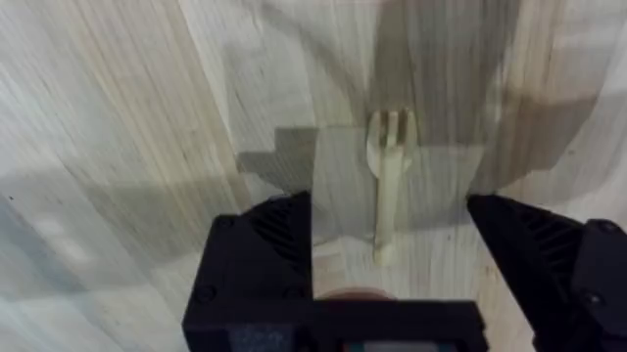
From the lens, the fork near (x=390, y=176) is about 19.9cm away.
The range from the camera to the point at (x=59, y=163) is 19.0cm.
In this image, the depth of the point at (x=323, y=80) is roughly 16.4cm.
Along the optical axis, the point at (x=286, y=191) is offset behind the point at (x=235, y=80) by 4.1cm.
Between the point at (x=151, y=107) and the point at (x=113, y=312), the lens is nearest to the point at (x=151, y=107).
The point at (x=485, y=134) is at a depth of 18.4cm.
